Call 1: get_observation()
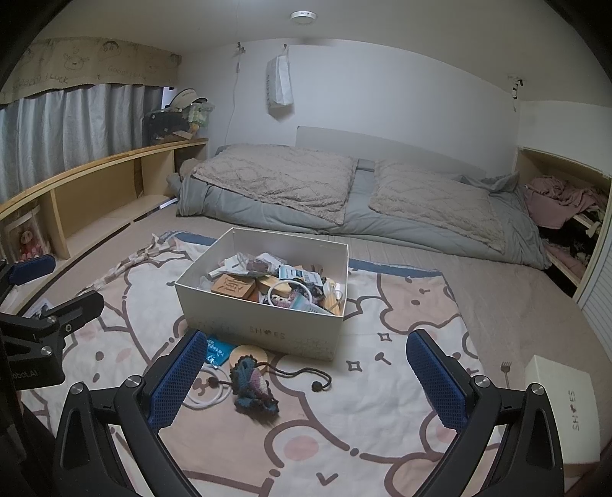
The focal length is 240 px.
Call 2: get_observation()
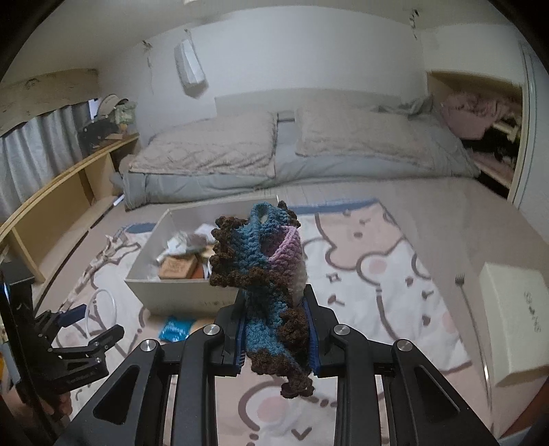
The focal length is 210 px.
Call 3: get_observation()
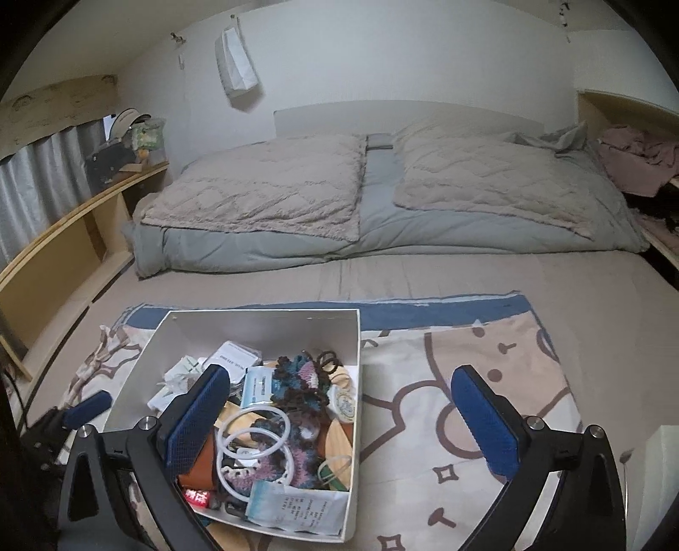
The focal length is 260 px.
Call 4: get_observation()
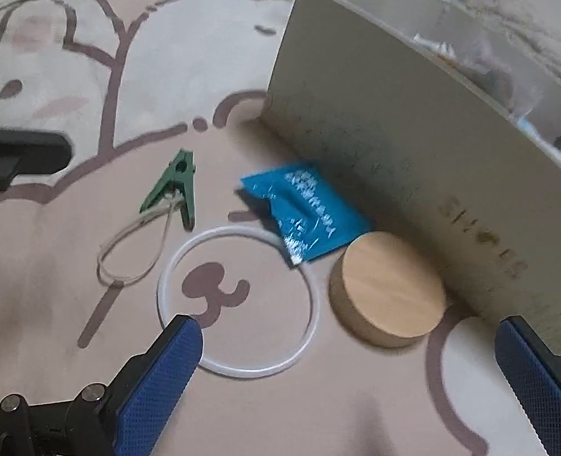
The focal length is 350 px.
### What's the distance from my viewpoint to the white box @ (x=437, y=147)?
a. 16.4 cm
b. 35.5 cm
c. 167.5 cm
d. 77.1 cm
a

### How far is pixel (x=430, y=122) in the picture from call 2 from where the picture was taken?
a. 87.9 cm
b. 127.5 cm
a

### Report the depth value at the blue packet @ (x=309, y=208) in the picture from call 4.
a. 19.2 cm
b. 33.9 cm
a

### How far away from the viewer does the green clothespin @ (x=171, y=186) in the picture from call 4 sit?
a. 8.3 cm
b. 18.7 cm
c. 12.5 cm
b

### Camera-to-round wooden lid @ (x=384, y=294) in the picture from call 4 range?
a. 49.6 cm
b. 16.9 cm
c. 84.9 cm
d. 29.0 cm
b

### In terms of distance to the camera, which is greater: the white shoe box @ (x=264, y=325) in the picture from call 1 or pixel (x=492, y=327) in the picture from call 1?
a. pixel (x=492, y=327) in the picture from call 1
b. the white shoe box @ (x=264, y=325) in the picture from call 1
a

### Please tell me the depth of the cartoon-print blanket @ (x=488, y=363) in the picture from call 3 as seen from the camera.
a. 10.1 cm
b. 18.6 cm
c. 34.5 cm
c

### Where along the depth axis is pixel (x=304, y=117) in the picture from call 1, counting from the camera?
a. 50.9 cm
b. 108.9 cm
b

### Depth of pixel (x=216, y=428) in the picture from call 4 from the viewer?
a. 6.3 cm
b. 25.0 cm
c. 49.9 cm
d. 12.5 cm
d

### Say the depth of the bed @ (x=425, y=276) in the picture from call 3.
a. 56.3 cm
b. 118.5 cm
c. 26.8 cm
a

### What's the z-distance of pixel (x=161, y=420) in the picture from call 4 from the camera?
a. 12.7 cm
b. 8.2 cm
b

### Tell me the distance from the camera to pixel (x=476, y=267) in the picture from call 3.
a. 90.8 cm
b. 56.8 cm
b

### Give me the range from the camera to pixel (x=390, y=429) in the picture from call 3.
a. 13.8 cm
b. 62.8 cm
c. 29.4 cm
c

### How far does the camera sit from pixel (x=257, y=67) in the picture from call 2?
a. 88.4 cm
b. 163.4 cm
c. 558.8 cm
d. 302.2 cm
a

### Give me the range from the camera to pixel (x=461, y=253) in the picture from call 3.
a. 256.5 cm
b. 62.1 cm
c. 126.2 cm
b

